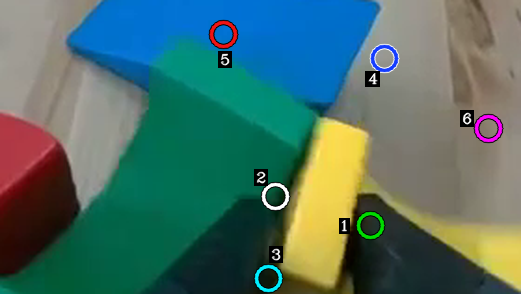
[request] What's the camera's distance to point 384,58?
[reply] 14.8 centimetres.
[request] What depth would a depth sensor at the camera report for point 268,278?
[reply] 9.6 centimetres.
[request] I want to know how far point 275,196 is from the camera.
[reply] 10.3 centimetres.
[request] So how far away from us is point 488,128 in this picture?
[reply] 14.4 centimetres.
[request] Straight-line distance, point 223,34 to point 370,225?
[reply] 5.3 centimetres.
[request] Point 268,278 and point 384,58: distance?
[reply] 7.3 centimetres.
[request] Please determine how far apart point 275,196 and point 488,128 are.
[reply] 6.7 centimetres.
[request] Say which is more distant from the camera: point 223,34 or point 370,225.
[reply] Point 223,34.
